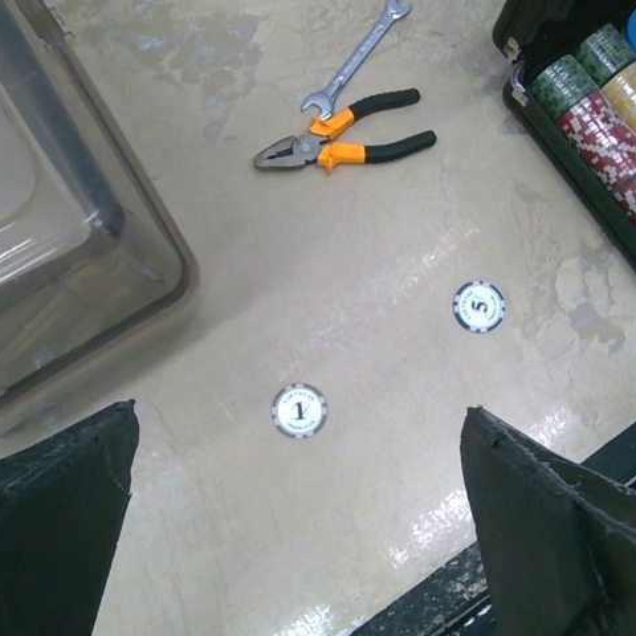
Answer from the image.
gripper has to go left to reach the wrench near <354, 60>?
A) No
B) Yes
A)
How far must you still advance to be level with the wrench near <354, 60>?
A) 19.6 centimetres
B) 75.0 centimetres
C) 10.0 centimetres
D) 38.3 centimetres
D)
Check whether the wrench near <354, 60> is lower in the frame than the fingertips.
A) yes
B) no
B)
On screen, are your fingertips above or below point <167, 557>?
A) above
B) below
A)
